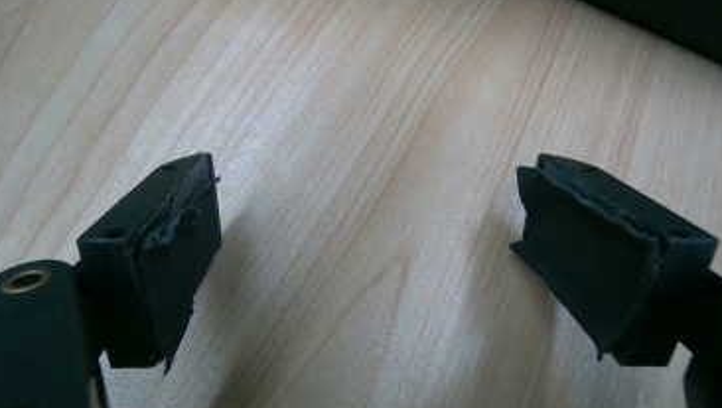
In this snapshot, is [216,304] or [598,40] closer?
[216,304]

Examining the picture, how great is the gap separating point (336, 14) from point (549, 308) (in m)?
0.103

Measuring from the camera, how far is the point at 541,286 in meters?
0.102

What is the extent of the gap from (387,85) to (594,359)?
8.5 centimetres

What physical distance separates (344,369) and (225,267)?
0.036 meters

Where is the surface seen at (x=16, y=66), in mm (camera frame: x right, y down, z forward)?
(-101, -41, 120)

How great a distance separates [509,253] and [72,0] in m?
0.152

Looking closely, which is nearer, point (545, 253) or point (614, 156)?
point (545, 253)

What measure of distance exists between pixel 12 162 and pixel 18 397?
9.0 centimetres

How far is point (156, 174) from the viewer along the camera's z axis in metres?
0.079

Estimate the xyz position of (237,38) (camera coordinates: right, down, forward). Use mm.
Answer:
(-38, -50, 127)

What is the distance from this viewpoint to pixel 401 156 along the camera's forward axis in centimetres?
11.4

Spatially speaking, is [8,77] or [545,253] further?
[8,77]

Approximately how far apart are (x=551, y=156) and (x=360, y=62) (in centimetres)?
6.3

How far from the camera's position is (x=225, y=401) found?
0.089m

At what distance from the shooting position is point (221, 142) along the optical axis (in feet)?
0.369

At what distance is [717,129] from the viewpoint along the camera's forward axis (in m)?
0.122

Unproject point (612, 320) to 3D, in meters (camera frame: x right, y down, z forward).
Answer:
(0.040, 0.019, 0.070)

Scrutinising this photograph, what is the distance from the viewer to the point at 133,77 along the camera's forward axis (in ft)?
0.393

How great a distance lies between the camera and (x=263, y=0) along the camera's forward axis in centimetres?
13.4

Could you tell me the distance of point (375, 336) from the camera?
0.095 metres
